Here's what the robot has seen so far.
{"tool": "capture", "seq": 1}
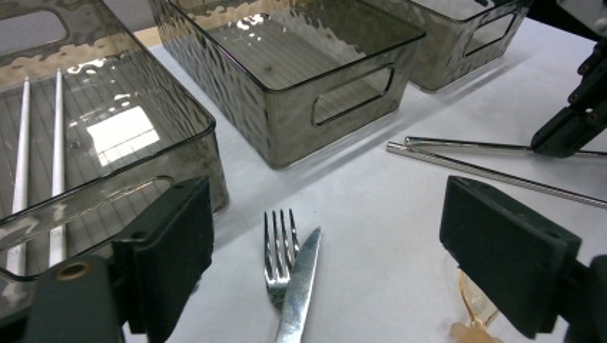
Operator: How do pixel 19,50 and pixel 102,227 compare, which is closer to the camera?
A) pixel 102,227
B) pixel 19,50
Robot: A
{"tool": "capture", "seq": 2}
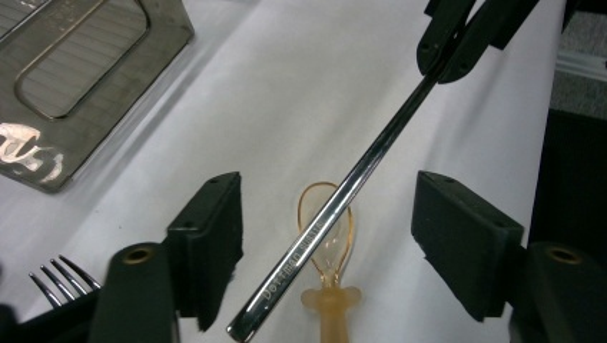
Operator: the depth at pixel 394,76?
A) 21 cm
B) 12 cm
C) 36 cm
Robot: A
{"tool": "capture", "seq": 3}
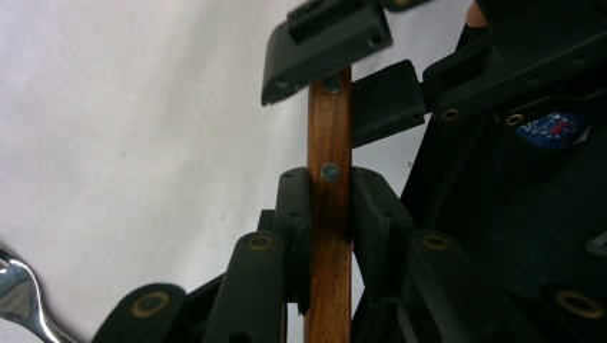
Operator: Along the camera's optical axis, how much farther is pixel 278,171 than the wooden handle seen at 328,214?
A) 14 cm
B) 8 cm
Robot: B
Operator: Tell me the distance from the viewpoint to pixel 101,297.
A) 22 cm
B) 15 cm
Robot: B
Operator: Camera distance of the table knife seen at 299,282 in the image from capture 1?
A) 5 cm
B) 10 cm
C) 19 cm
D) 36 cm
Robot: C
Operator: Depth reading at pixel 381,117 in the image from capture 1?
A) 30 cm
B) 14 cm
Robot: A
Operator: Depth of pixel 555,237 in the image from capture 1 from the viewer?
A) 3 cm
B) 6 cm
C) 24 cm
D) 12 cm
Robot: B
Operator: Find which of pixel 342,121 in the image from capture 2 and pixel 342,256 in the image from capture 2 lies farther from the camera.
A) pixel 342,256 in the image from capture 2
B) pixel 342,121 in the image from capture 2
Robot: B
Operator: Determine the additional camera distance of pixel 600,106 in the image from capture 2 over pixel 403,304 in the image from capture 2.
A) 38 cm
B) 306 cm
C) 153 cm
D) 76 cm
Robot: D
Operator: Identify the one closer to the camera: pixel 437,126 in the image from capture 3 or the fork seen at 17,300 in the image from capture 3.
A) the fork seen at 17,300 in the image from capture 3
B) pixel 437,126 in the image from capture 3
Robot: A
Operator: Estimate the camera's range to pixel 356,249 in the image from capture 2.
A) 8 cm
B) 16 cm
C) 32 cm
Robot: B
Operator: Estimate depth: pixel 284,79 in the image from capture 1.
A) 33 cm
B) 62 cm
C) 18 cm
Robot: A
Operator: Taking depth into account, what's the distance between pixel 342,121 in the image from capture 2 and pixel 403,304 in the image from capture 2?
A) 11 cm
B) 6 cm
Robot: A
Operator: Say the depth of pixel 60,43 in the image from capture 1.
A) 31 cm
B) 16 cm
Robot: A
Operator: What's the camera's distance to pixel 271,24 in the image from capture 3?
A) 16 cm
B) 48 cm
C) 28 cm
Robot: A
